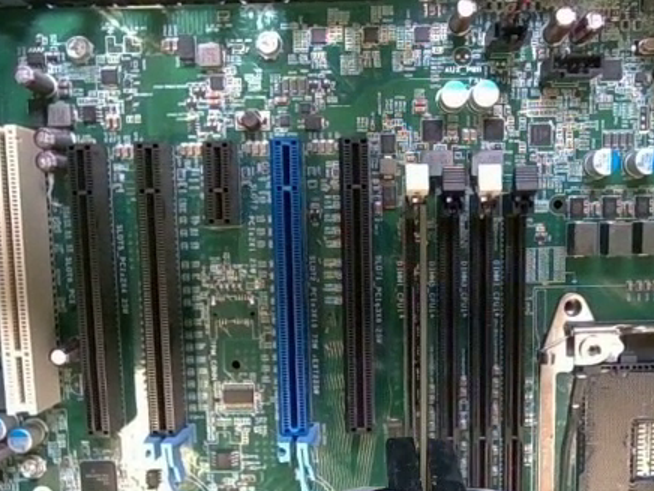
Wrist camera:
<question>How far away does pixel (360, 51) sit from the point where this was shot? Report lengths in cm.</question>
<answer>18.4 cm</answer>
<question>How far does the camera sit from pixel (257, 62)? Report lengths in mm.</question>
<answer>187 mm</answer>
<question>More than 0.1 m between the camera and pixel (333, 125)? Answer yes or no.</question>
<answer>yes</answer>
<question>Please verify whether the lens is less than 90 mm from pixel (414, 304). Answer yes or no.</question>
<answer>no</answer>
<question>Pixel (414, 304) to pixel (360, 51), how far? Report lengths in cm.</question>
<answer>7.9 cm</answer>
